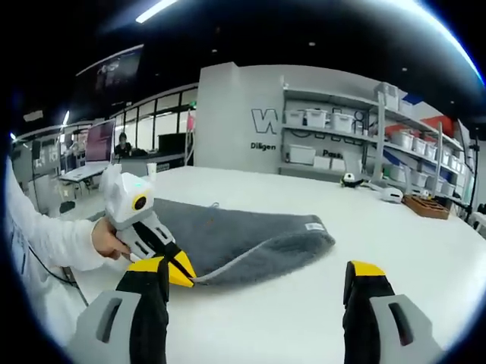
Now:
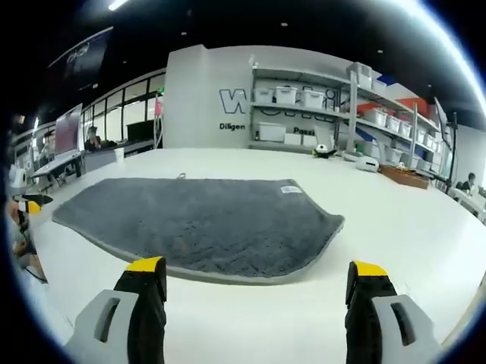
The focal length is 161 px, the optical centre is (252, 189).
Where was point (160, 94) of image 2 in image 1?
[193, 108]
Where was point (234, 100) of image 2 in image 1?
[265, 120]
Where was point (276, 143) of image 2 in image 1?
[306, 166]
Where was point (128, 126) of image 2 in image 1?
[160, 136]
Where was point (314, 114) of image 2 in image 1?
[343, 137]
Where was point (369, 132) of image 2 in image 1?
[396, 155]
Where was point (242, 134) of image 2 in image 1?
[273, 155]
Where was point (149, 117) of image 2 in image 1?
[181, 130]
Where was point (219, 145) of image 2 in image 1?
[250, 164]
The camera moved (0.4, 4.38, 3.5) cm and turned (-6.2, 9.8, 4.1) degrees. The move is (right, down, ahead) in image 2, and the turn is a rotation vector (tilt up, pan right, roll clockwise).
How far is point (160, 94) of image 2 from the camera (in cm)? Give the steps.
Match in image 1: (193, 108)
Lens distortion: too large to triangulate
Estimated depth ≈ 278.8 cm
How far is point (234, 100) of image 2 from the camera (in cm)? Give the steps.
Match in image 1: (265, 120)
Lens distortion: too large to triangulate
Estimated depth ≈ 246.1 cm
